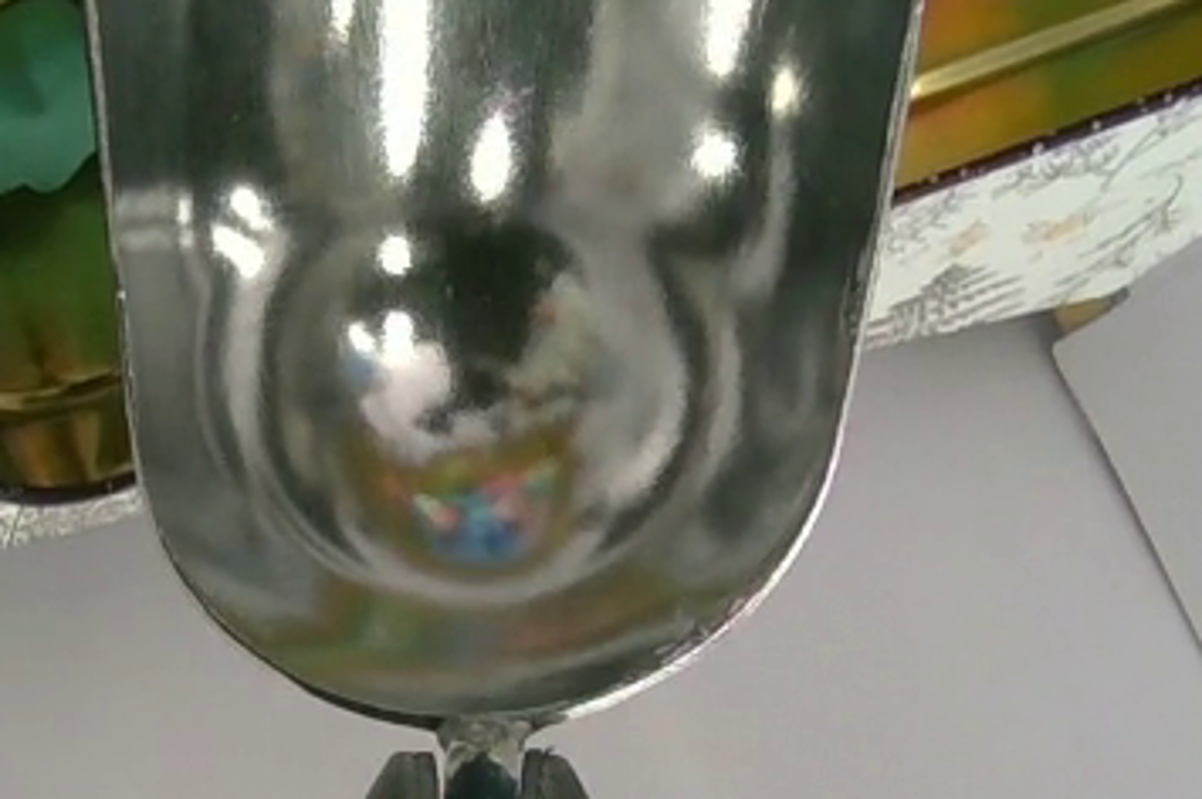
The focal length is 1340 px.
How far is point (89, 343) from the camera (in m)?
0.164
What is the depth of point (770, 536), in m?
0.108
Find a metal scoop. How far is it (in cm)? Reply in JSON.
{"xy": [506, 211], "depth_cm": 9.9}
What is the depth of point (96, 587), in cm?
37.1
